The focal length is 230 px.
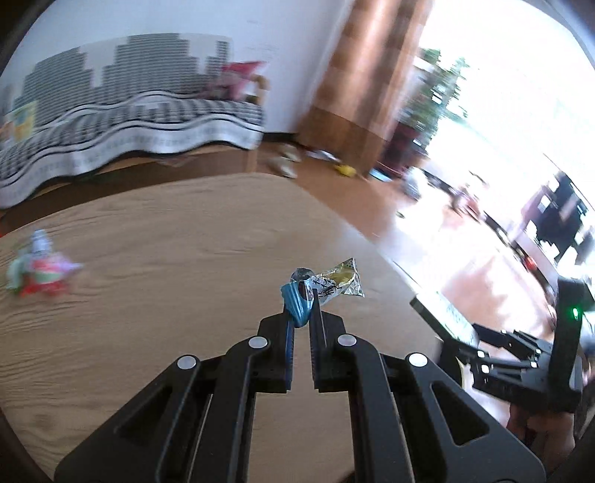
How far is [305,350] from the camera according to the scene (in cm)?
22.7

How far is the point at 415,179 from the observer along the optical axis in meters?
1.890

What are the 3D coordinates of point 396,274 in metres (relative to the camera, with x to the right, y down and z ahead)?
(0.169, 0.057, 0.362)

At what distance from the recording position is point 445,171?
8.154 feet

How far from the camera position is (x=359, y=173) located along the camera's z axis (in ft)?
6.104

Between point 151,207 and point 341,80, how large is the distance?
2002 mm

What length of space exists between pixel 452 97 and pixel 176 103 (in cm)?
274.3

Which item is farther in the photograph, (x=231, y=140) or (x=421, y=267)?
(x=421, y=267)

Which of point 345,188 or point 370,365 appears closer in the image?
point 370,365

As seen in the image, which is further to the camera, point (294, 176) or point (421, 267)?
point (294, 176)

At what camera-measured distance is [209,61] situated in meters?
1.024

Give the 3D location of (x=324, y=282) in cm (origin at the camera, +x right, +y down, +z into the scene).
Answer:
(1.6, 2.5, 13.7)

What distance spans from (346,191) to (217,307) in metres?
1.478

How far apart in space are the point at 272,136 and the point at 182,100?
1253 millimetres

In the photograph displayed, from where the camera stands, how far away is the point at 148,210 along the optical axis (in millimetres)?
322

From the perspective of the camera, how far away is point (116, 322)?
0.588 feet

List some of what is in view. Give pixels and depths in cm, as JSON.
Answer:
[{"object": "light wood-grain round table", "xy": [156, 260], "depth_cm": 25.8}]

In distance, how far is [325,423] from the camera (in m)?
0.166
